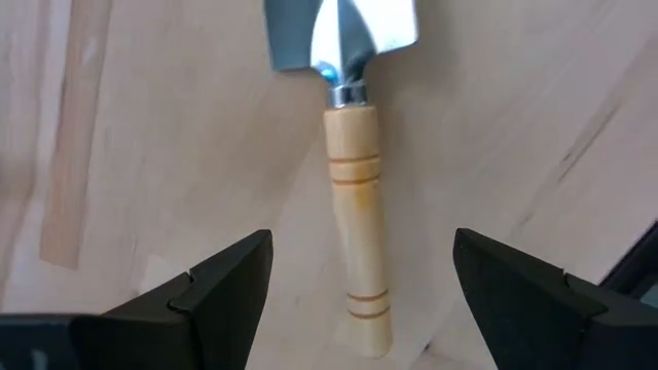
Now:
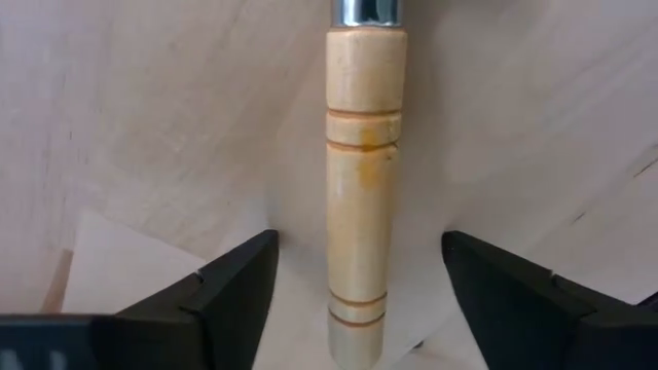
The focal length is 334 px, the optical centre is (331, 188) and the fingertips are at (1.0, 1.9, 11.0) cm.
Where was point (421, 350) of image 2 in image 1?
[431, 351]
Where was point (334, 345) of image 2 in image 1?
[358, 336]
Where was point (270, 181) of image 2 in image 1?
[289, 221]
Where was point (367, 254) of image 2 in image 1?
[370, 257]
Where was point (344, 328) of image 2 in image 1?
[360, 321]
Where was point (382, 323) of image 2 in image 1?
[389, 314]
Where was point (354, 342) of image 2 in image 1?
[368, 332]
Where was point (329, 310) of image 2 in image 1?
[348, 310]
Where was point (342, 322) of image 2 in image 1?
[358, 316]
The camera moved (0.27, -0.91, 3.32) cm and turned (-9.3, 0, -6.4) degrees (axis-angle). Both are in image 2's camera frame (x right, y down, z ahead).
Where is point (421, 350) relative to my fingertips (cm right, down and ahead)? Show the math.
Match in image 1: (431, 351)
Lens distortion: small
With the camera's turn undone = (431, 351) rotated by (9.3, 0, 6.4) degrees = (410, 298)
Shift in y = 298 - 350 = -52 px
Pixels from centre = 298 - 188 = 110 px
Depth = (focal length * move down - pixels from centre * move ahead) / shift = (334 * (-0.91) - 110 * 3.32) / (-52) = (-303.94 - 365.2) / (-52) = -669.14 / (-52) = 12.9 cm
Right of the camera = (x - centre x) * depth / focal length = (421 - 331) * 12.9 / 334 = 3.5 cm
Down from the camera = (y - centre y) * depth / focal length = (350 - 188) * 12.9 / 334 = 6.3 cm
From the fingertips = (right, down, depth) - fingertips = (3.5, 6.3, 12.9) - (1.0, 1.9, 11.0) = (2.5, 4.4, 1.9) cm
If I closed now, would that point be between the fingertips? no
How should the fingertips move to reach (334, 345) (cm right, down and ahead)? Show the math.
Match in image 1: (358, 336)
Lens distortion: small
With the camera's turn undone = (358, 336) rotated by (9.3, 0, 6.4) degrees = (344, 277)
Shift in y = 277 - 345 = -68 px
Pixels from centre = 277 - 188 = 89 px
Depth = (focal length * move down - pixels from centre * move ahead) / shift = (334 * (-0.91) - 89 * 3.32) / (-68) = (-303.94 - 295.48) / (-68) = -599.42 / (-68) = 8.8 cm
Right of the camera = (x - centre x) * depth / focal length = (334 - 331) * 8.8 / 334 = 0.1 cm
Down from the camera = (y - centre y) * depth / focal length = (345 - 188) * 8.8 / 334 = 4.1 cm
From the fingertips = (right, down, depth) - fingertips = (0.1, 4.1, 8.8) - (1.0, 1.9, 11.0) = (-0.9, 2.2, -2.2) cm
If I closed now, would that point be between the fingertips? maybe
